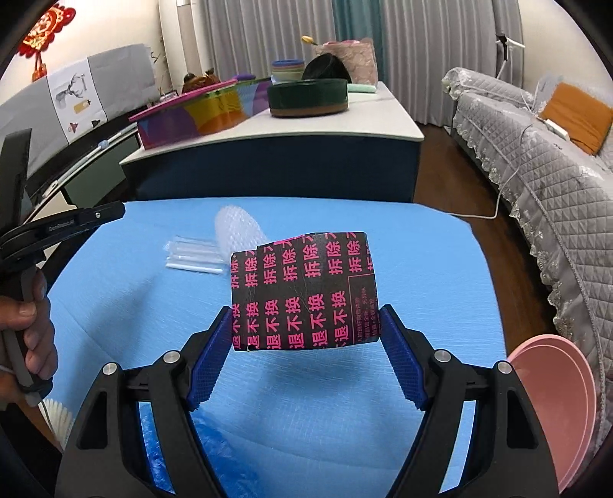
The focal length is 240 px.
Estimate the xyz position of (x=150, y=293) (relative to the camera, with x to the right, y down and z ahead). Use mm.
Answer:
(-188, 51, 236)

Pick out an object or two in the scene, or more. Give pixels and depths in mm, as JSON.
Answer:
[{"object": "black-and-pink wrapper", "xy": [302, 291], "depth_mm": 105}]

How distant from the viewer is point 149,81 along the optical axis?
106.8 centimetres

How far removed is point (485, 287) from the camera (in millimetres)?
194

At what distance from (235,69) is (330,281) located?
7.885 ft

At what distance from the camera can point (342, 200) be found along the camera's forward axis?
318 mm

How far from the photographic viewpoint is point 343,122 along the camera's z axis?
29.6cm

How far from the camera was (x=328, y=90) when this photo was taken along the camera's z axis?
1.010ft

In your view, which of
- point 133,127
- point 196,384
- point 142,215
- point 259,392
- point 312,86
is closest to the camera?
point 196,384

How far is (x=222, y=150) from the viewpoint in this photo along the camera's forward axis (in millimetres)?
315

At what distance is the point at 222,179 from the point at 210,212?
0.188 ft

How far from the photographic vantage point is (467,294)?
7.56 inches

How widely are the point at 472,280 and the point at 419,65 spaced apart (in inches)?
80.40

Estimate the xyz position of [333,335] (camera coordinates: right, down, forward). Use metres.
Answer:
(0.012, 0.039, 0.102)

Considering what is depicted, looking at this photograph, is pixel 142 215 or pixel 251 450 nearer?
pixel 251 450

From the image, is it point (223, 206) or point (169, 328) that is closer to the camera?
point (169, 328)

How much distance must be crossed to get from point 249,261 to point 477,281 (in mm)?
228

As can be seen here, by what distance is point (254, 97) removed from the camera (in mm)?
387
